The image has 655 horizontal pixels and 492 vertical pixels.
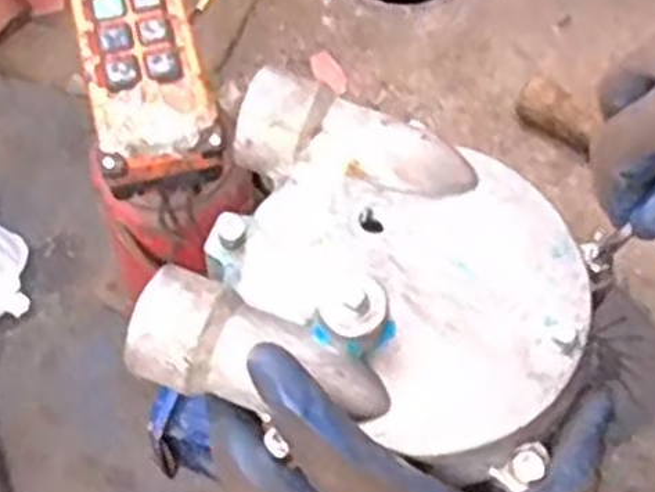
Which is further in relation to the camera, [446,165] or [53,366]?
[53,366]

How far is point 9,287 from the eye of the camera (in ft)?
2.834

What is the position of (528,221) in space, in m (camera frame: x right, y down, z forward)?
(0.084, -0.010, 0.434)

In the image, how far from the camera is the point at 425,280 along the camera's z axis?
41.8 cm

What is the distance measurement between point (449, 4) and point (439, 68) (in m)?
0.075

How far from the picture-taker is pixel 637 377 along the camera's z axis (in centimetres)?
86.5

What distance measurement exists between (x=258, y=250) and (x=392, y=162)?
6.9 cm

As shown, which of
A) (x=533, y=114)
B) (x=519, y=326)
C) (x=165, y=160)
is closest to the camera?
(x=519, y=326)

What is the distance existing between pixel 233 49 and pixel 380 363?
0.664 meters

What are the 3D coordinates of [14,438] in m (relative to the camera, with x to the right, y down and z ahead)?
(-0.266, 0.164, 0.821)

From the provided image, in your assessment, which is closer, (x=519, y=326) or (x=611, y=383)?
(x=519, y=326)

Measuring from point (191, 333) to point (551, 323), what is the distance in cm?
14.6

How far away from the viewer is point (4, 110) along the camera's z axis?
0.979 metres

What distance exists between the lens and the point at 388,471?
1.232ft

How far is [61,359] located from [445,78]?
1.525 feet

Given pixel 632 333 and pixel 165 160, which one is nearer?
pixel 165 160

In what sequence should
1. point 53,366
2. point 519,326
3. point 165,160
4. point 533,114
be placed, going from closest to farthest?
point 519,326 → point 165,160 → point 53,366 → point 533,114

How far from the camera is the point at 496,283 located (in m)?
0.419

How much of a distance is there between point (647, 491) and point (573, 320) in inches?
18.33

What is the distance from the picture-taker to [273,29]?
3.447ft

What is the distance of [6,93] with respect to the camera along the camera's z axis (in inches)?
38.98

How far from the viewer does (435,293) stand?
0.416 meters

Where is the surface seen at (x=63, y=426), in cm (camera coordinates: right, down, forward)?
(-22.7, 15.5, 83.2)
